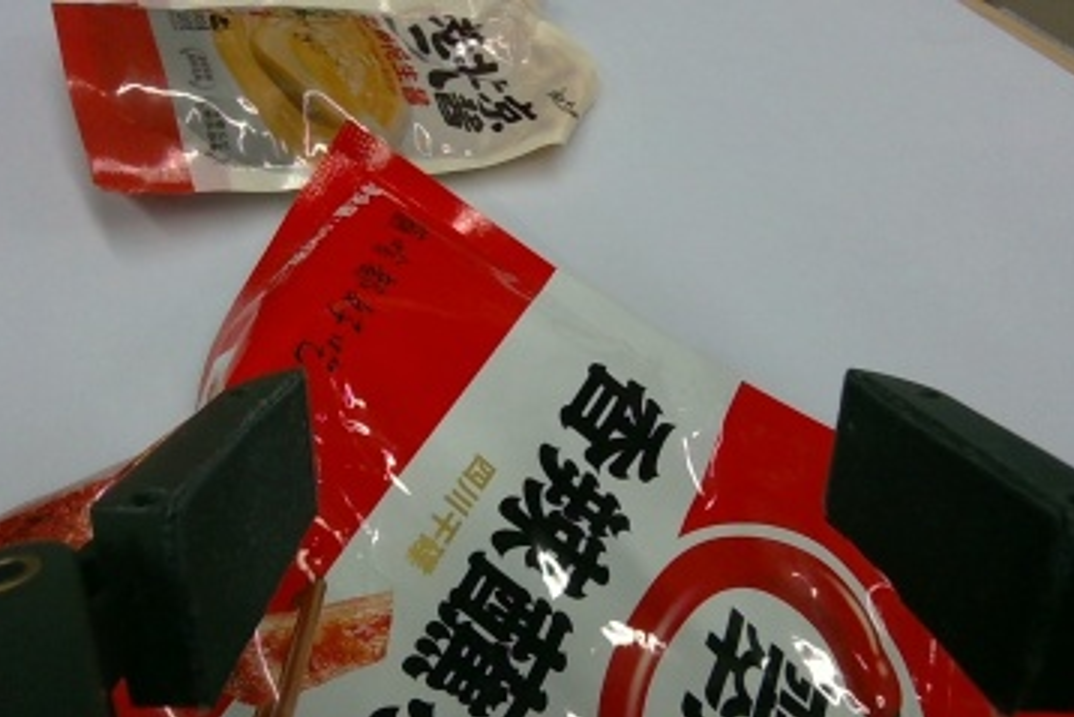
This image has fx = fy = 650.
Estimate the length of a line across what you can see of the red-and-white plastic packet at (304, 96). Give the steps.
Real size: about 15.0 cm
Edges: (73, 96), (592, 96)
Apparent size = 592 - 73 = 519 px
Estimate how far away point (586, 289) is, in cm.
17.7
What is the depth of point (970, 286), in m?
0.218
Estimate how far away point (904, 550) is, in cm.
8.2
